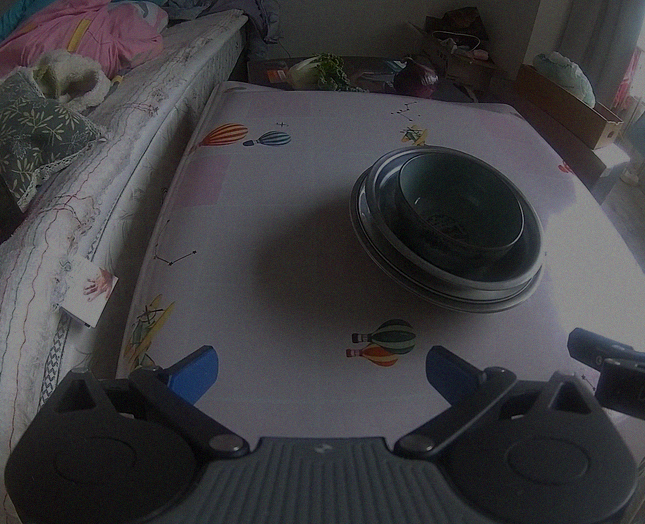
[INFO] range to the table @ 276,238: 30.0 centimetres
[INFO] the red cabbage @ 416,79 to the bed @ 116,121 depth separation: 23.8 centimetres
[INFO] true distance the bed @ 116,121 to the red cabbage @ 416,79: 57.3 centimetres
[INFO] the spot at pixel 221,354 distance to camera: 22.7 centimetres
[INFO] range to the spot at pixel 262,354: 22.9 centimetres
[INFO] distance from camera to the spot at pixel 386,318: 25.3 centimetres
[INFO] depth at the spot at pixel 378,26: 148.8 centimetres
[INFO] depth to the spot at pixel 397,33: 151.9 centimetres
